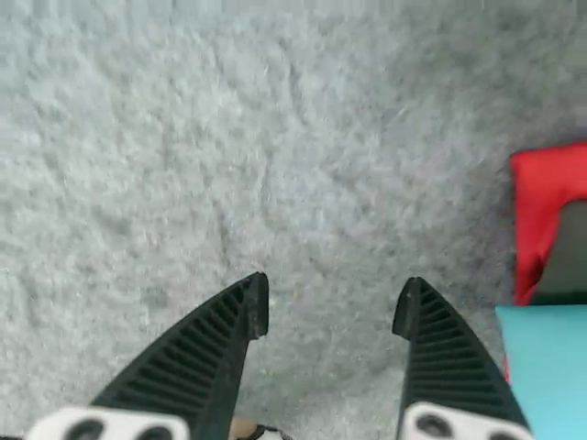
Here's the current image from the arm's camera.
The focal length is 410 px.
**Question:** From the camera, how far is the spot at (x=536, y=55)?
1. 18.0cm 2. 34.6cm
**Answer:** 1

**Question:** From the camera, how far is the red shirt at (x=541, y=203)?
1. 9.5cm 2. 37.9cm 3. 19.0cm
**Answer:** 3

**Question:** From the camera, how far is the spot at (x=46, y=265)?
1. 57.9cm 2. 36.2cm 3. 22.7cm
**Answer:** 3

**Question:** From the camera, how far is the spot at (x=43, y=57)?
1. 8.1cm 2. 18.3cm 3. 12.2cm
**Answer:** 2

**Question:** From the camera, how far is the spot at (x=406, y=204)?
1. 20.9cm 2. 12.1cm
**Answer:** 1

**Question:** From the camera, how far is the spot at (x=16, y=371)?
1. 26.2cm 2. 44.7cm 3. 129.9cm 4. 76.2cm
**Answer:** 1

